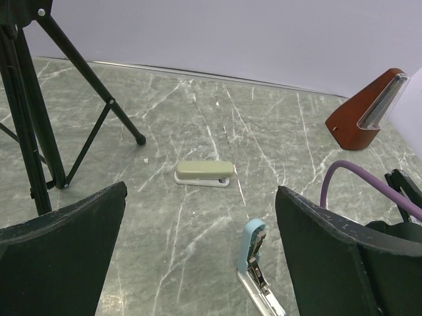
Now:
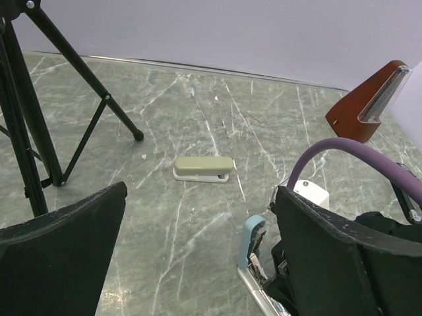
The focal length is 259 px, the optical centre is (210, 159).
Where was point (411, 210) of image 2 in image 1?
[410, 216]
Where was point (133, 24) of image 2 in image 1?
[137, 30]
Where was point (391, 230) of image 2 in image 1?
moved
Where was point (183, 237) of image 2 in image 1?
[184, 240]
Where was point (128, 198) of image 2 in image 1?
[129, 201]
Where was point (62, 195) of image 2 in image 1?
[65, 197]
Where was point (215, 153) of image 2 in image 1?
[216, 158]
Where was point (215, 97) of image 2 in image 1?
[217, 103]
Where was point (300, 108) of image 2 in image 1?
[300, 115]
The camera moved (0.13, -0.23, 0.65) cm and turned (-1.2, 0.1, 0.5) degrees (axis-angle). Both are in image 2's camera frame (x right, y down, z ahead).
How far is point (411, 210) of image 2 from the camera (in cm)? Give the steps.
In image 1: (410, 216)
Lens distortion: small
Corrected for the turn = (410, 216) rotated by (1.2, -0.1, -0.5) degrees = (409, 209)
Disparity in x = 409 - 411 = -2 px, too small to triangulate
Estimated depth ≈ 57.6 cm
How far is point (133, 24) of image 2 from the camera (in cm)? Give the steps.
In image 1: (137, 30)
Lens distortion: small
Corrected for the turn = (137, 30) rotated by (1.2, -0.1, -0.5) degrees = (135, 24)
Disparity in x = 135 - 133 = 2 px, too small to triangulate
Estimated depth ≈ 58.6 cm
